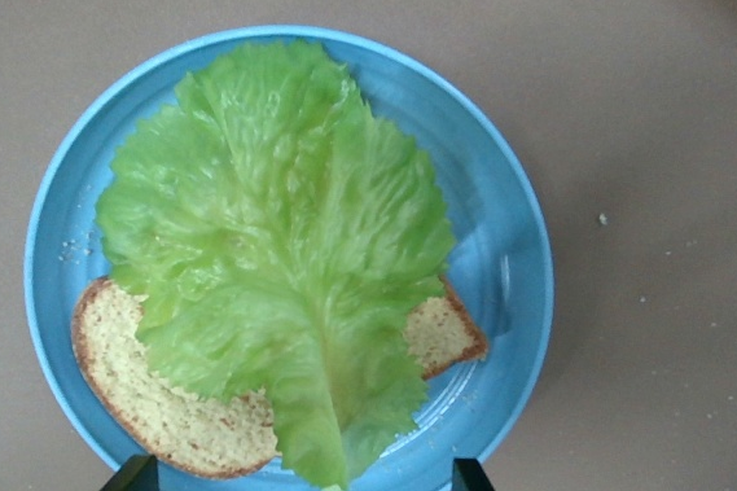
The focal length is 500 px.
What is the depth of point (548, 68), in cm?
19.1
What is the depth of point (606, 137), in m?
0.196
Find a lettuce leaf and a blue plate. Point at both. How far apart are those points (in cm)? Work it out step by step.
Lettuce leaf: pixel (283, 258), depth: about 16.5 cm
Blue plate: pixel (496, 253), depth: about 19.1 cm
Difference in the image plane: about 7.8 cm
Depth difference = 19.1 - 16.5 = 2.6 cm
Straight-line distance = sqrt(difference in the image plane^2 + depth difference^2) = sqrt(7.8^2 + 2.6^2) = 8.2 cm
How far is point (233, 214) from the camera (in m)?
0.164
